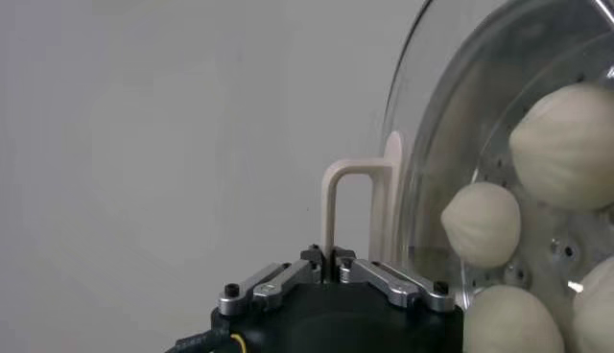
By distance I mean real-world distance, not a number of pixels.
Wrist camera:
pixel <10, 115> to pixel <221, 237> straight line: 40.3 centimeters
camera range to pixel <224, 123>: 50.5 centimeters
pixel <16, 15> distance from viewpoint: 50.6 centimeters
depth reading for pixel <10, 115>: 52.1 centimeters
